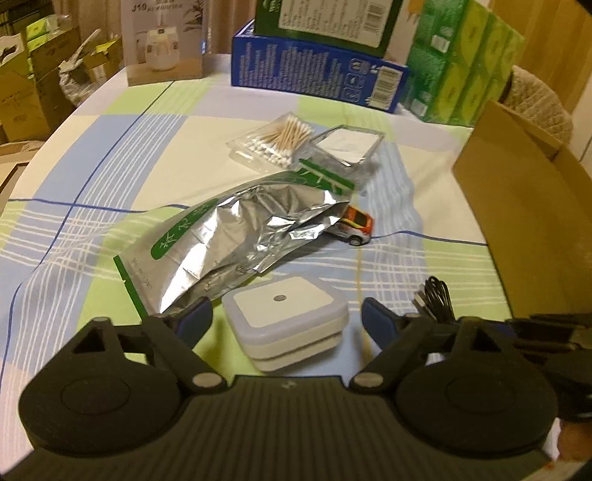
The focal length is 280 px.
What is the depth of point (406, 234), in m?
0.258
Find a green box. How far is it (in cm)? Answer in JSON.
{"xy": [344, 24], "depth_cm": 30.9}
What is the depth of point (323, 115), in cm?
37.4
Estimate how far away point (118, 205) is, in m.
0.228
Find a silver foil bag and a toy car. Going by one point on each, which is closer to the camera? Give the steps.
Silver foil bag: at (204, 251), depth ≈ 17.8 cm
Toy car: at (354, 228), depth ≈ 23.3 cm
Comparison: 17.8 < 23.3
Closer to the camera: silver foil bag
